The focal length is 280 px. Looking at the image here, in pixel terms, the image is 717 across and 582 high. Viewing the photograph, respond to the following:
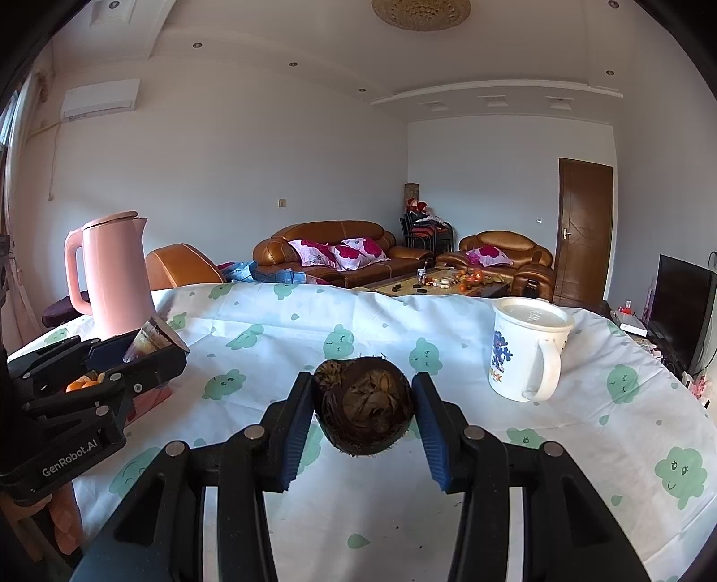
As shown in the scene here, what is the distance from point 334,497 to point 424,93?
167.47 inches

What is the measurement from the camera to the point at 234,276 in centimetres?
138.1

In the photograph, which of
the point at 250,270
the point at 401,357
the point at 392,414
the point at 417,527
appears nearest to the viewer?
the point at 392,414

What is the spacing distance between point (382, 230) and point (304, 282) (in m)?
2.41

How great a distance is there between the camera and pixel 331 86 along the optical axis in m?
2.82

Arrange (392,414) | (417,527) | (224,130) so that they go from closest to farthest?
(392,414), (417,527), (224,130)

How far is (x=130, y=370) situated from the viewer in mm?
100

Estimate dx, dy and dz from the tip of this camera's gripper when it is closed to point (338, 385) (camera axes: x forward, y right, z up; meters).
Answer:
(-0.022, -0.011, 0.006)

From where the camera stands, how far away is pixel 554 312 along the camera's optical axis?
0.27m

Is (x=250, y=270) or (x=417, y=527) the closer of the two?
(x=417, y=527)

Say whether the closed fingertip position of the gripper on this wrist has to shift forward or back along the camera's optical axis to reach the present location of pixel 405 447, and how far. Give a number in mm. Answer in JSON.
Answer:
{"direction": "forward", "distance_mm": 80}

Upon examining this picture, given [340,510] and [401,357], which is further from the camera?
[401,357]

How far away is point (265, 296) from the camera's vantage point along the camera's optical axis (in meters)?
0.45

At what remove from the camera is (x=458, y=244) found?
12.449 feet

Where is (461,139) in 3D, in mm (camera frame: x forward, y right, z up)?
(3628, 1614, 2724)

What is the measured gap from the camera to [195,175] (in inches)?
79.23

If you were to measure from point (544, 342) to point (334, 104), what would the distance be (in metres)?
3.92

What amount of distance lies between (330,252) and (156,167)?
1.95 metres

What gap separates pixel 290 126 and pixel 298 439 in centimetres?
340.9

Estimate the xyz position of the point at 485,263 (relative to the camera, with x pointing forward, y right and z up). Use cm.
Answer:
(303.4, 148.7, 53.3)

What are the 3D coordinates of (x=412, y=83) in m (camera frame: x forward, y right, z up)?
(2.749, 0.678, 3.042)

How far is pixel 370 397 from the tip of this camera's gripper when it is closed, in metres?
0.03

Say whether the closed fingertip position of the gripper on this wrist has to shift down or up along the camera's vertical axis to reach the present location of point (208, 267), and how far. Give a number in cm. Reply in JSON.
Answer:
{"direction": "up", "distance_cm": 25.4}

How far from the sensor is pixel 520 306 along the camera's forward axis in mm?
284

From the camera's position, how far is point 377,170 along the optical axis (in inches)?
150.95

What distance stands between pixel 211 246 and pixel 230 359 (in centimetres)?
246.1

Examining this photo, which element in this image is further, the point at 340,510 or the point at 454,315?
the point at 454,315
